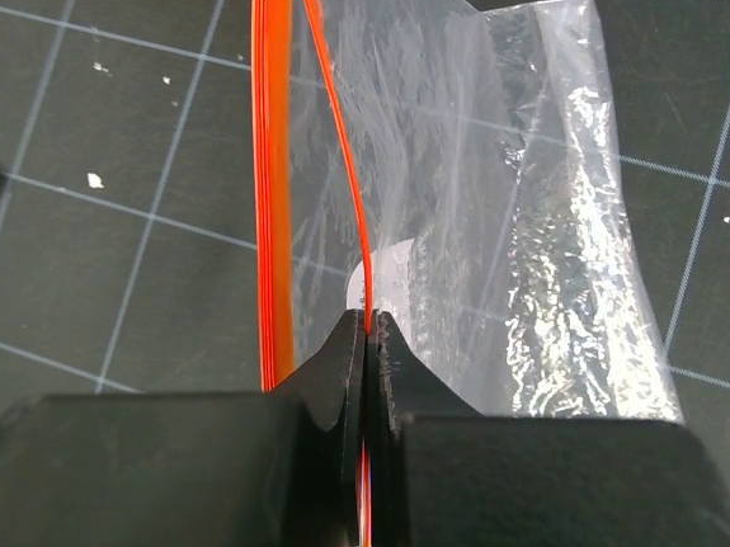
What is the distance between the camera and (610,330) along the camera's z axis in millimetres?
275

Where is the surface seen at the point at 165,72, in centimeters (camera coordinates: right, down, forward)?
(-13.0, -13.1, 32.2)

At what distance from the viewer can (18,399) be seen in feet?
1.06

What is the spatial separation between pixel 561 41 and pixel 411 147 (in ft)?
0.36

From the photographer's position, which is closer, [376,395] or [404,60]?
[376,395]

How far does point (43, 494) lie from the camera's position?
3.1 centimetres

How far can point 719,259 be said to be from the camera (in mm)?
271

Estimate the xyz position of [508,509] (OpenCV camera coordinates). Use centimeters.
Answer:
(0.9, 1.5, 3.0)

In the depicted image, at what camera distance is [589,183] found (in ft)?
0.92

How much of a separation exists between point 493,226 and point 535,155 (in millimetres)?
49

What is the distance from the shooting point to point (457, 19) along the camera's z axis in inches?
11.61

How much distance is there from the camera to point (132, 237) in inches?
12.56

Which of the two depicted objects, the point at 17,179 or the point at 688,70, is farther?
the point at 17,179

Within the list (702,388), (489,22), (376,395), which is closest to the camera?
(376,395)

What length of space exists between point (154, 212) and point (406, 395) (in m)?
0.28

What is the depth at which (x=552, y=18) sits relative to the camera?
290 mm

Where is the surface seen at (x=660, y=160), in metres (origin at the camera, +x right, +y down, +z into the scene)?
(0.170, -0.065, 0.278)

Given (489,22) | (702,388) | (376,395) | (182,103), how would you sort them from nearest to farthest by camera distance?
1. (376,395)
2. (702,388)
3. (489,22)
4. (182,103)

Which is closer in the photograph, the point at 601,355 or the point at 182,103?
the point at 601,355

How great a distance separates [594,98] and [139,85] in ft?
0.94

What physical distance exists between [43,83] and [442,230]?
0.28 m

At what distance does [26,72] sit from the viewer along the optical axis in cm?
33.5

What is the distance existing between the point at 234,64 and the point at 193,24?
40mm
